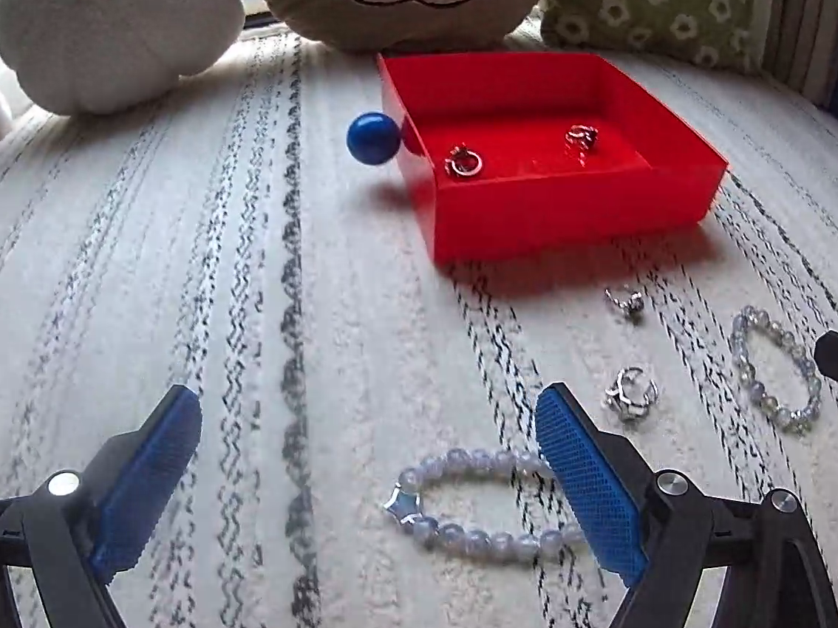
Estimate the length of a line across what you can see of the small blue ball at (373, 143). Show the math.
Real size ≈ 3.3 cm
Edges: (373, 111), (373, 165)
Size in the image = 165 − 111 = 54 px
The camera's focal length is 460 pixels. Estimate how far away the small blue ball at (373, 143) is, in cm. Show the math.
Distance = focal length × real size / size in the image = 460 × 3.3 / 54 = 28.1 cm
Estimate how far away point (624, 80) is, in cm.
29.9
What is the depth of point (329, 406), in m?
0.19
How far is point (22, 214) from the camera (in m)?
0.33
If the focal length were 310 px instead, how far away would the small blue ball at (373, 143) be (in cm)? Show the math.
Distance = focal length × real size / size in the image = 310 × 3.3 / 54 = 18.9 cm
